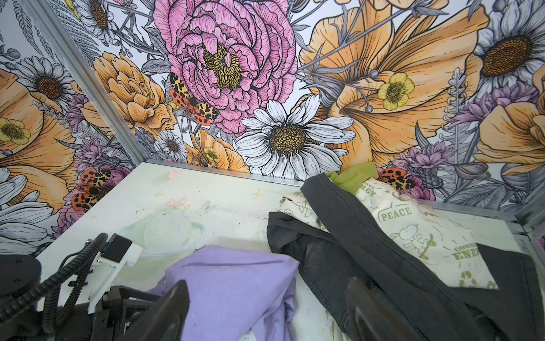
1. what is distance of the lavender cloth near x=241, y=284 to the camera
12.9 inches
2. Along the approach direction, how far is the cream printed cloth near x=432, y=237 past the fingertips?
6.9 inches
3. Going 10 inches along the direction the fingers point: short of the dark grey garment near x=356, y=251 still?
Nope
4. What's the sideways correction so the jaws line up with the dark grey garment near x=356, y=251?
Right: 5.6 inches
5. How far do the fingertips need to slide left or right to match up with the lavender cloth near x=241, y=284?
Left: 1.6 inches
